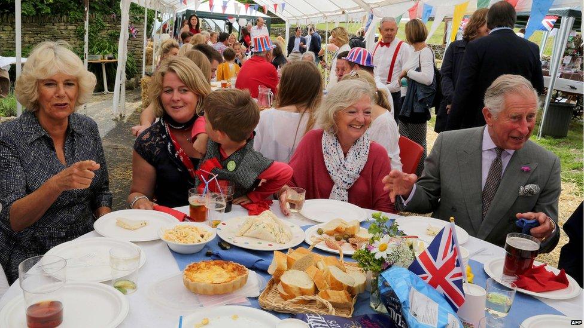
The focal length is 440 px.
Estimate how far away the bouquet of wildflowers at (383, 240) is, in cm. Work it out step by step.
Edges: (394, 219), (369, 271)
Actual size ≈ 19.7 cm
Apparent size = √((394 − 369)² + (271 − 219)²) = 58 px
Depth = focal length × actual size ÷ apparent size = 440 × 19.7 ÷ 58 = 149.4 cm
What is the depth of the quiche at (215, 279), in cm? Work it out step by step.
Edges: (182, 277), (248, 277)
Actual size ≈ 24.2 cm
Apparent size = 248 − 182 = 66 px
Depth = focal length × actual size ÷ apparent size = 440 × 24.2 ÷ 66 = 161.3 cm
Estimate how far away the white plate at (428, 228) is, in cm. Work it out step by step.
Edges: (397, 222), (469, 238)
Actual size ≈ 40.0 cm
Apparent size = √((469 − 397)² + (238 − 222)²) = 74 px
Depth = focal length × actual size ÷ apparent size = 440 × 40.0 ÷ 74 = 237.8 cm
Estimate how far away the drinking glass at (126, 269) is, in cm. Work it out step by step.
Edges: (128, 243), (128, 294)
Actual size ≈ 18.7 cm
Apparent size = 294 − 243 = 51 px
Depth = focal length × actual size ÷ apparent size = 440 × 18.7 ÷ 51 = 161.3 cm
